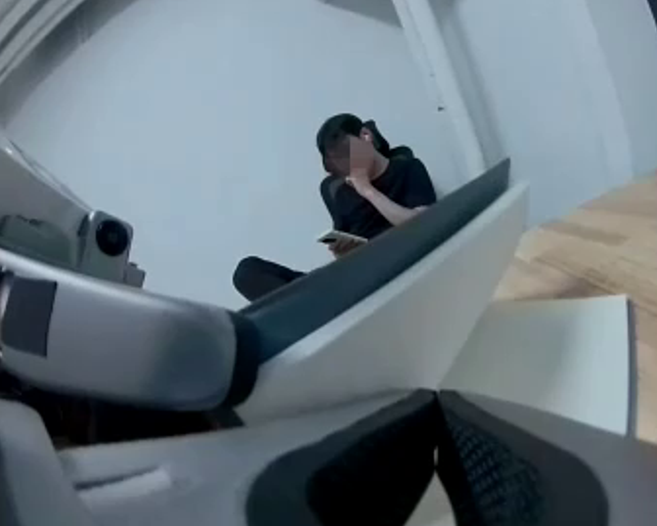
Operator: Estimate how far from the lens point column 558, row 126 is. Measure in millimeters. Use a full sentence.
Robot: In this image, the depth of point column 558, row 126 is roughly 698 millimeters.
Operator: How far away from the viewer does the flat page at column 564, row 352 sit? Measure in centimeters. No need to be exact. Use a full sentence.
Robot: The estimated depth of the flat page at column 564, row 352 from the camera is 15 centimeters.
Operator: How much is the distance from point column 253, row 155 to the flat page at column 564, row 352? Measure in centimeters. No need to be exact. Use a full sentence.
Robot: Point column 253, row 155 and the flat page at column 564, row 352 are 178 centimeters apart.
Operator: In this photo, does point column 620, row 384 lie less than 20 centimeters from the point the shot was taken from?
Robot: Yep.
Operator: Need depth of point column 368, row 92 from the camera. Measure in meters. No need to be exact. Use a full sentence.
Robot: Point column 368, row 92 sits 1.51 meters from the camera.
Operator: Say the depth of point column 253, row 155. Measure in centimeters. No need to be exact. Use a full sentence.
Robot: Relative to the camera, point column 253, row 155 sits at a depth of 169 centimeters.
